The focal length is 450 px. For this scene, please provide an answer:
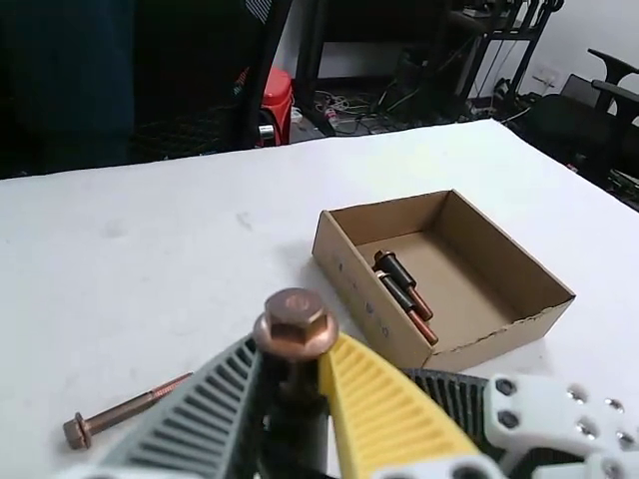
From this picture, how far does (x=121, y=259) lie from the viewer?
1.459ft

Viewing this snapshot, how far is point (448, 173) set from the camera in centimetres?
69.1

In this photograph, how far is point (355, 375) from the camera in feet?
0.337

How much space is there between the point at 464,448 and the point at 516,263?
43.2 cm

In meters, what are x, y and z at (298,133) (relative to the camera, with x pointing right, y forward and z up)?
(-0.113, 2.200, 0.537)

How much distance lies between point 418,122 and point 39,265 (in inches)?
88.74

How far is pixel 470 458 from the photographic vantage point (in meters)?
0.077

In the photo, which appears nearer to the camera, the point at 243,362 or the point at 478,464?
the point at 478,464

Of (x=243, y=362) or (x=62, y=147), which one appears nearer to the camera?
(x=243, y=362)

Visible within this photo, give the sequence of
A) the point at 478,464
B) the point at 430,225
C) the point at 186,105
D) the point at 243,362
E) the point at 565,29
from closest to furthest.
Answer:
the point at 478,464 → the point at 243,362 → the point at 430,225 → the point at 186,105 → the point at 565,29

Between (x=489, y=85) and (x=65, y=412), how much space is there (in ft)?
9.439

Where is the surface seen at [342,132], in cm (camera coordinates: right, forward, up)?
(11.1, 229.2, 56.4)

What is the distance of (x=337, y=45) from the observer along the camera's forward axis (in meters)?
2.601

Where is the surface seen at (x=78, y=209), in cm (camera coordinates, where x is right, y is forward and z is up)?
(-26.5, 49.4, 3.7)

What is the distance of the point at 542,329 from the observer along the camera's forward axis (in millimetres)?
442

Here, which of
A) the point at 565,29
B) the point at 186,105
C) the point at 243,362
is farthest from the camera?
the point at 565,29

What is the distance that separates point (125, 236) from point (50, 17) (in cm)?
31.4

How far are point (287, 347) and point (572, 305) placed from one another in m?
0.490

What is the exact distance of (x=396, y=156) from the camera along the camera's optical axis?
0.701 metres

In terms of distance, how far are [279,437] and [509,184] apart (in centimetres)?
65.6

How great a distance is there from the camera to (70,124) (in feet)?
2.114

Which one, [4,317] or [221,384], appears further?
[4,317]

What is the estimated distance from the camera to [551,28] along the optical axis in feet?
8.287
